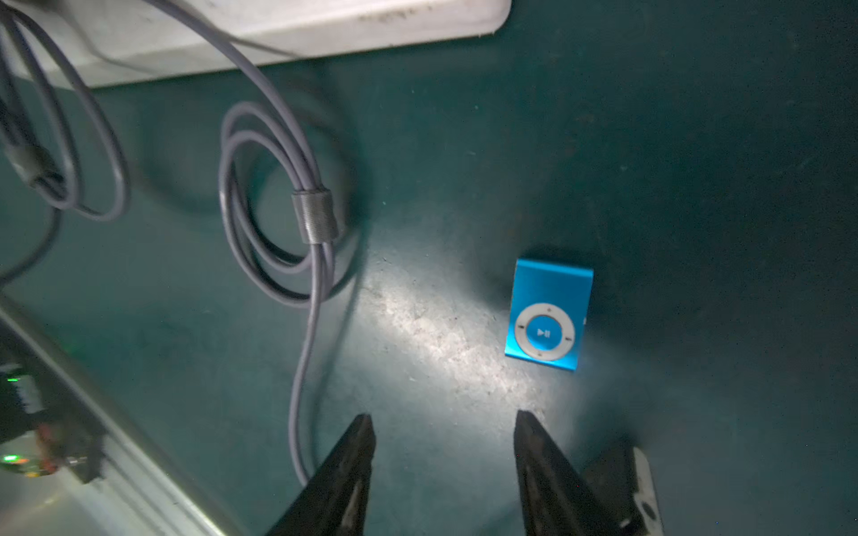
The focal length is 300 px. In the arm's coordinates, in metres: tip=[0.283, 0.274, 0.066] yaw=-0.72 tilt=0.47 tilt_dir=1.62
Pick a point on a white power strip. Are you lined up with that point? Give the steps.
White power strip: pixel (123, 43)
Spot straight below the gripper: (478, 360)
Error right in the image ≈ -0.179 m
Error up in the image ≈ 0.144 m
Image right, in the arm's axes = (cos(yaw), sin(yaw)) = (cos(-0.72), sin(-0.72)) = (0.752, -0.659)
Image up, in the arm's axes = (-sin(yaw), cos(yaw)) = (0.659, 0.752)
Move = error right × image right + error up × image up = -0.179 × (0.752, -0.659) + 0.144 × (0.659, 0.752) = (-0.040, 0.226) m
Target = tip + move = (0.283, 0.274) + (-0.040, 0.226) = (0.243, 0.500) m
Length of the move = √((-0.040)² + 0.226²) = 0.230 m
Lined up (within 0.02 m)? 0.230 ≥ 0.02, so no
